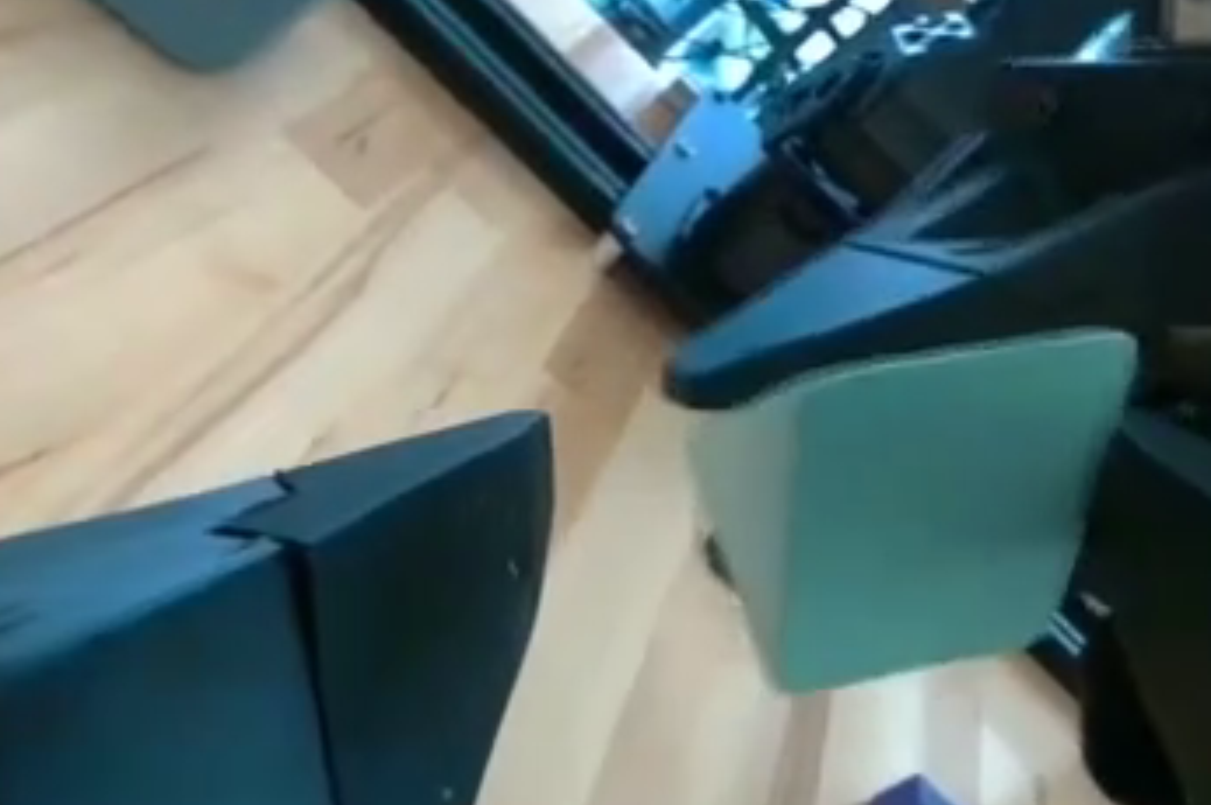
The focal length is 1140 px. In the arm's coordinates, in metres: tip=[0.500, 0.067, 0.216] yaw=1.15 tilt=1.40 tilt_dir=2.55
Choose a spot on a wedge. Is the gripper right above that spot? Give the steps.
Wedge: at (932, 505)
Where the gripper would land: (819, 465)
Error right in the image ≈ 0.012 m
Error up in the image ≈ 0.000 m
Image right, in the arm's axes = (cos(yaw), sin(yaw)) = (cos(1.15), sin(1.15)) = (0.408, 0.913)
Image up, in the arm's axes = (-sin(yaw), cos(yaw)) = (-0.913, 0.408)
Move = error right × image right + error up × image up = 0.012 × (0.408, 0.913) + 0.000 × (-0.913, 0.408) = (0.005, 0.011) m
New position = tip + move = (0.500, 0.067) + (0.005, 0.011) = (0.505, 0.078) m
Length of the move = √(0.005² + 0.011²) = 0.012 m
Lined up (within 0.02 m)? 0.012 < 0.02, so yes
